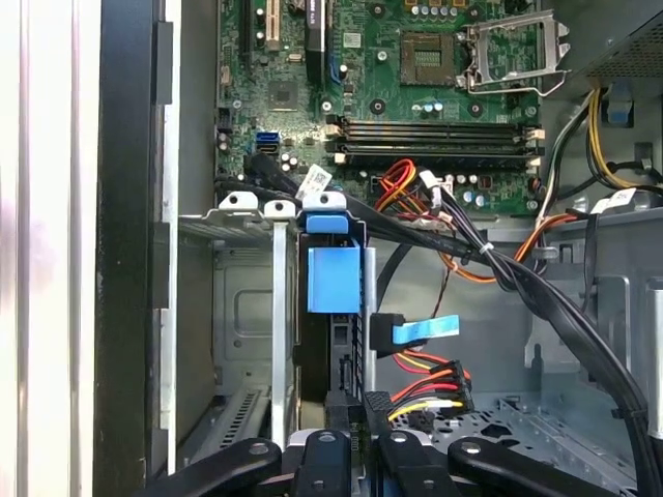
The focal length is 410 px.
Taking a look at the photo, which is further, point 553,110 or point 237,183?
point 553,110

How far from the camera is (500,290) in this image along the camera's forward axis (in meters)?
0.33

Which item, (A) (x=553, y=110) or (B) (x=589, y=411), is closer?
(B) (x=589, y=411)

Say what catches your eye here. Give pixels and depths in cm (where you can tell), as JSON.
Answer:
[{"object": "blue-tagged cable", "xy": [420, 332]}, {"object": "motherboard", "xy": [414, 93], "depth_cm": 31.1}, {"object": "black power plug", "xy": [379, 402], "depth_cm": 14.8}, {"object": "disk", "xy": [334, 276], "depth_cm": 16.5}]

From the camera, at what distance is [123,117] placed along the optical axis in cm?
14.7

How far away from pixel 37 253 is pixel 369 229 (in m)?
0.26

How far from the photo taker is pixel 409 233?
0.25 meters

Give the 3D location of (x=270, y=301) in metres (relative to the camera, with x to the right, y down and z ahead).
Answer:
(-0.045, 0.037, 0.316)

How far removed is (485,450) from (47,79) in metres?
0.39

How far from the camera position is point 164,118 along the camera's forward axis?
6.03 inches

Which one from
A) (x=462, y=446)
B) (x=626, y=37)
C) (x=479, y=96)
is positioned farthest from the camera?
(x=479, y=96)

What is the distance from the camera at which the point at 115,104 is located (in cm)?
14.6

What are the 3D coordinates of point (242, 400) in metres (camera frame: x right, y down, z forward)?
(-0.059, 0.102, 0.283)

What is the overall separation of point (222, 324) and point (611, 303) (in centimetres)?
25.8

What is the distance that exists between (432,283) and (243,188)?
0.17 m

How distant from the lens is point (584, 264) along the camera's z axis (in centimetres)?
24.0

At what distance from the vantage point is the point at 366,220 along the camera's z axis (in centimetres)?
23.8

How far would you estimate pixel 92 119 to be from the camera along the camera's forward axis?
320 mm
